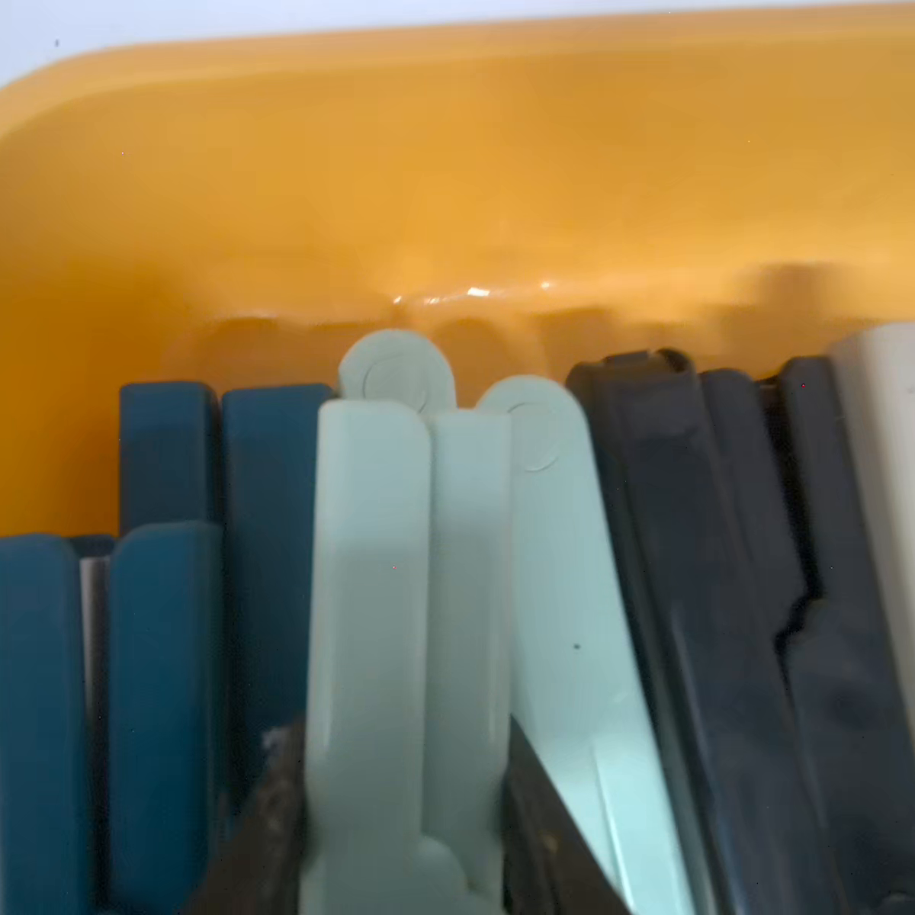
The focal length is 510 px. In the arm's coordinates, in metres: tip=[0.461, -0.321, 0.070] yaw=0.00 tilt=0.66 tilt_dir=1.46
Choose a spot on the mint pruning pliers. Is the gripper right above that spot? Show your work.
Mint pruning pliers: at (383, 594)
Going straight down, the gripper lands at: (400, 737)
Gap right in the image ~ -0.004 m
Gap up in the image ~ 0.026 m
Image right, in the arm's axes = (cos(yaw), sin(yaw)) = (cos(0.00), sin(0.00)) = (1.000, 0.000)
Image up, in the arm's axes = (-sin(yaw), cos(yaw)) = (0.000, 1.000)
Move = gap right * image right + gap up * image up = -0.004 * (1.000, 0.000) + 0.026 * (0.000, 1.000) = (-0.004, 0.026) m
Target = tip + move = (0.461, -0.321) + (-0.004, 0.026) = (0.457, -0.295) m
Distance to move = sqrt((-0.004)**2 + 0.026**2) = 0.026 m
Lined up (within 0.02 m)? 0.026 >= 0.02, so no
